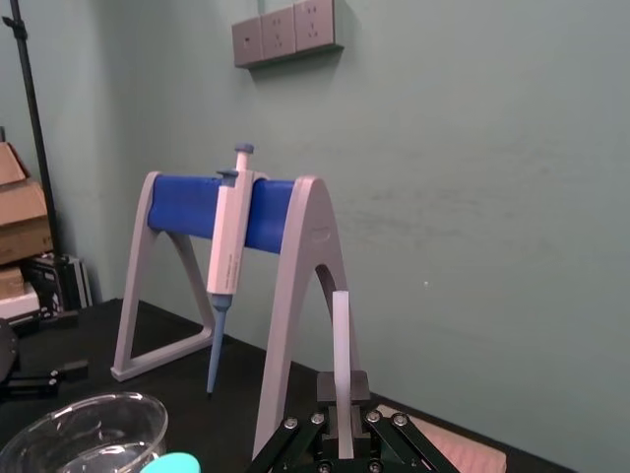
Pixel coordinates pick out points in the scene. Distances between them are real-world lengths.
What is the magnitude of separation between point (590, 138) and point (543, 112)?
0.070m

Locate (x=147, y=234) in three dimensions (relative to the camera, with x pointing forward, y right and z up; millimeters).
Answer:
(511, -227, 12)

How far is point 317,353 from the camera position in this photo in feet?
2.906

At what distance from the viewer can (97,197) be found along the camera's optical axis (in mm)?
1413

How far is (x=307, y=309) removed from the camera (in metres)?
0.875

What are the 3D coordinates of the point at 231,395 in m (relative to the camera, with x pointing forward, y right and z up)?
(0.481, -0.108, -0.190)

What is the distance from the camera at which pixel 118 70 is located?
46.30 inches

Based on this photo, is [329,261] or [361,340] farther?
[361,340]

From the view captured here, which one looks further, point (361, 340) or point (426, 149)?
point (361, 340)

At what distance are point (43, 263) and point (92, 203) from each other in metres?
0.324

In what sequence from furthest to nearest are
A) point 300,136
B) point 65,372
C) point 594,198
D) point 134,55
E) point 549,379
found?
point 134,55
point 300,136
point 549,379
point 594,198
point 65,372

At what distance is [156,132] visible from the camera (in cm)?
111.8

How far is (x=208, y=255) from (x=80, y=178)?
31.10 inches

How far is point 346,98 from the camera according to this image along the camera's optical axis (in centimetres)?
73.1

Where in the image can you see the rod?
[342,336]

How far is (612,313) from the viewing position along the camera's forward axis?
1.794 feet

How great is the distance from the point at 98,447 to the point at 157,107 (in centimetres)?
101.1

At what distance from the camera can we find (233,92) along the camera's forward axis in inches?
35.54
